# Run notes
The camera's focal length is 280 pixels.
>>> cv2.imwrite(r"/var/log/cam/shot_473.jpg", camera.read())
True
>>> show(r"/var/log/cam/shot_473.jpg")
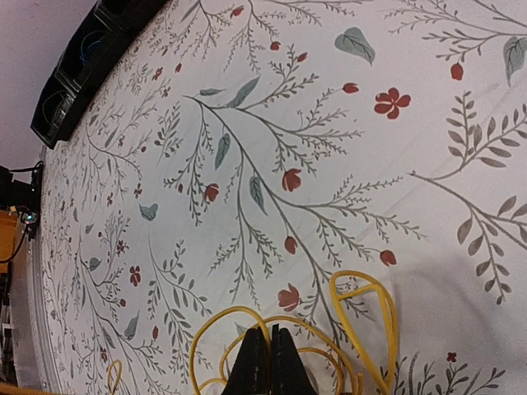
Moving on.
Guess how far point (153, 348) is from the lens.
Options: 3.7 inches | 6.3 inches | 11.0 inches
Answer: 6.3 inches
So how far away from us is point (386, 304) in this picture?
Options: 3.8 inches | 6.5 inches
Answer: 3.8 inches
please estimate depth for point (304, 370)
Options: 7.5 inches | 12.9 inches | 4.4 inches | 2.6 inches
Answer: 2.6 inches
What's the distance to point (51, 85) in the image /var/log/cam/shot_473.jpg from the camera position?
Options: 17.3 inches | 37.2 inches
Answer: 17.3 inches
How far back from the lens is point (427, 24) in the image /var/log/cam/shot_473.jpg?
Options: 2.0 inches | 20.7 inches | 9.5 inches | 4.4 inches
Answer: 4.4 inches
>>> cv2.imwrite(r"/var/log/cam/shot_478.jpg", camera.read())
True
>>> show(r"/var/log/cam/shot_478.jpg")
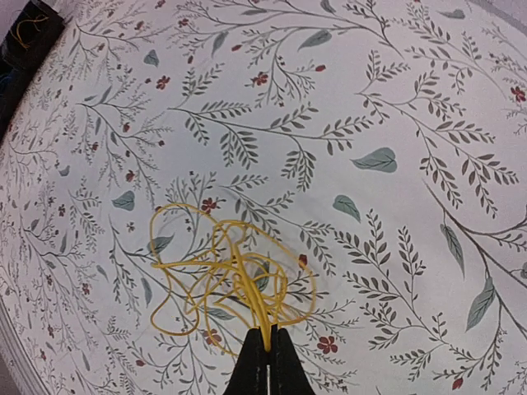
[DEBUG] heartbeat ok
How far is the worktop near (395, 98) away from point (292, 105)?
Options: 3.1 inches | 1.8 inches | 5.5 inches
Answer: 3.1 inches
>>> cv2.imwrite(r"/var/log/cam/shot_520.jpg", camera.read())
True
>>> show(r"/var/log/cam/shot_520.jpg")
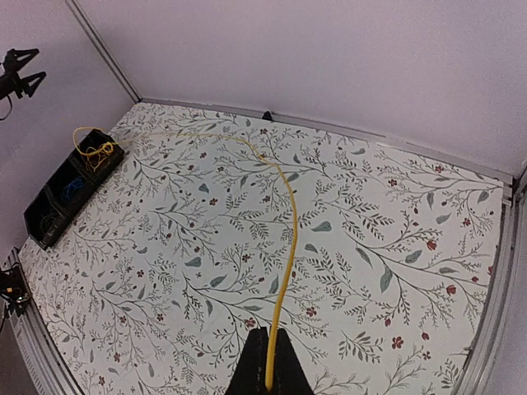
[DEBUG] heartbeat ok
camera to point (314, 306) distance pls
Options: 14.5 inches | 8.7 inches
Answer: 14.5 inches
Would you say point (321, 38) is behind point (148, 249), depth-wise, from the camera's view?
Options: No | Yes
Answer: No
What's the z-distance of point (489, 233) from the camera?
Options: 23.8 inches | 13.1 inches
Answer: 13.1 inches
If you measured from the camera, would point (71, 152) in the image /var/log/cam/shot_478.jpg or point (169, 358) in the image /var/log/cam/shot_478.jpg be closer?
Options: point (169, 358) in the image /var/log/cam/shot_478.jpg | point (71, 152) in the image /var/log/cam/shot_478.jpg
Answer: point (169, 358) in the image /var/log/cam/shot_478.jpg
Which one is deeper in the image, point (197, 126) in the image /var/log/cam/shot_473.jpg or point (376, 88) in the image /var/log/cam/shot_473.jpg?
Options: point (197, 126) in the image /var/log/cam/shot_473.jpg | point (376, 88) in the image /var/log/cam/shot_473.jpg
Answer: point (197, 126) in the image /var/log/cam/shot_473.jpg
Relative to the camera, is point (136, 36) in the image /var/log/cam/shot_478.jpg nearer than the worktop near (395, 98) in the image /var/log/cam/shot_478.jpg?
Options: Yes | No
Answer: No
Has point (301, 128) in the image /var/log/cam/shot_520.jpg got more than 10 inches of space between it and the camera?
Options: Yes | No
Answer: Yes
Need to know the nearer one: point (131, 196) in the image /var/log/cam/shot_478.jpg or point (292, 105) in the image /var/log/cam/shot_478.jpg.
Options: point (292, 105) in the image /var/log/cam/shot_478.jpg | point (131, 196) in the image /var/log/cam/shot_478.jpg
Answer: point (292, 105) in the image /var/log/cam/shot_478.jpg
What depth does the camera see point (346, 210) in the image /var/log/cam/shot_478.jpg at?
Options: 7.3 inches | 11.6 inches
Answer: 7.3 inches
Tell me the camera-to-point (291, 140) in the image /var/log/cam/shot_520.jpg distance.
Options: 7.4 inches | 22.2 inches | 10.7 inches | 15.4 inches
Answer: 22.2 inches
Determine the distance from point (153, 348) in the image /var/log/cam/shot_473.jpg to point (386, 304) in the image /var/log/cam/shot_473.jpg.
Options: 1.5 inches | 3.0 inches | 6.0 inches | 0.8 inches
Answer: 6.0 inches
